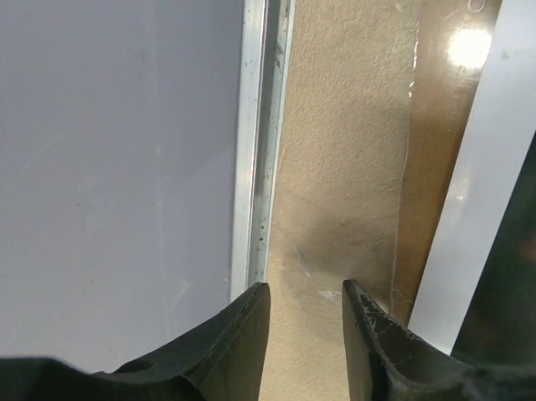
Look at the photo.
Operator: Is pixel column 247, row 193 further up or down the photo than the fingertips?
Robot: Up.
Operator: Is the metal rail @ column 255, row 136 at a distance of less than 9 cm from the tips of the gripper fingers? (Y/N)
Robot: Y.
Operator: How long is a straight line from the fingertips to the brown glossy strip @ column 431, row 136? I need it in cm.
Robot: 7.2 cm.
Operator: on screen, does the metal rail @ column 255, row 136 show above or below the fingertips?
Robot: Above.
